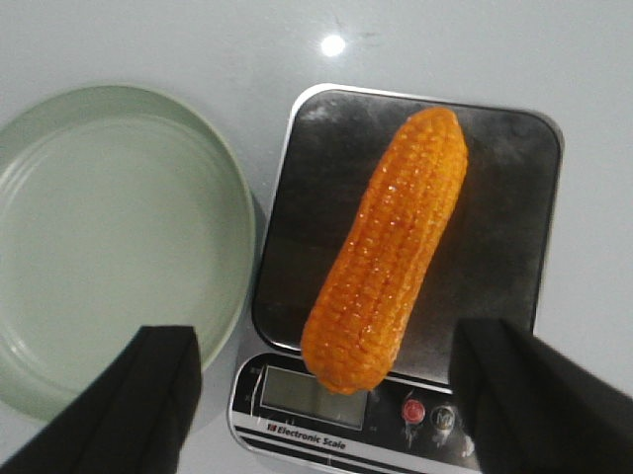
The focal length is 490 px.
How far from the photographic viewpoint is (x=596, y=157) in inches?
10.63

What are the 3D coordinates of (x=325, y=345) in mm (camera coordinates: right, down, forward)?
(5, 50, 205)

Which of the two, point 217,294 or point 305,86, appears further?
point 305,86

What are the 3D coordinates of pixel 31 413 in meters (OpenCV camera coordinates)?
(-0.153, 0.102, 0.267)

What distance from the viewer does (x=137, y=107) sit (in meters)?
0.30

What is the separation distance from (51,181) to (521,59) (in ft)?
0.96

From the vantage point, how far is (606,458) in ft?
0.23

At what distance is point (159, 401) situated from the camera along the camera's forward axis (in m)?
0.08

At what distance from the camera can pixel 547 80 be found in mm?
280

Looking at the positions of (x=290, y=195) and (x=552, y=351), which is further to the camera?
(x=290, y=195)

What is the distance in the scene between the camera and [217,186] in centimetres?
28.8

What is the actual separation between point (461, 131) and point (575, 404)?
165mm

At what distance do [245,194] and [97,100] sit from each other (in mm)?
115

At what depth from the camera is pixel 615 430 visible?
0.236 ft

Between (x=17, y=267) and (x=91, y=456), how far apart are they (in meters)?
0.28

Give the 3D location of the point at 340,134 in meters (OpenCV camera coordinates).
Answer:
(0.014, -0.048, 0.255)

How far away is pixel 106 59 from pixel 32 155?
78 millimetres

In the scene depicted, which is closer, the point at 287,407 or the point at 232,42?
the point at 287,407

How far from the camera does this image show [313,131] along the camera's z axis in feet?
0.84

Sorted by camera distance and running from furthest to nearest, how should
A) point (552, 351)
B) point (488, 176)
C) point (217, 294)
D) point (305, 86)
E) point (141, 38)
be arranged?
point (141, 38)
point (305, 86)
point (217, 294)
point (488, 176)
point (552, 351)

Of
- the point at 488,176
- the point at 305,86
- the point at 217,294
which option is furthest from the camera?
the point at 305,86

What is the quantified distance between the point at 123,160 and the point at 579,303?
0.900ft

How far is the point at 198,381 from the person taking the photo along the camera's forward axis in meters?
0.11
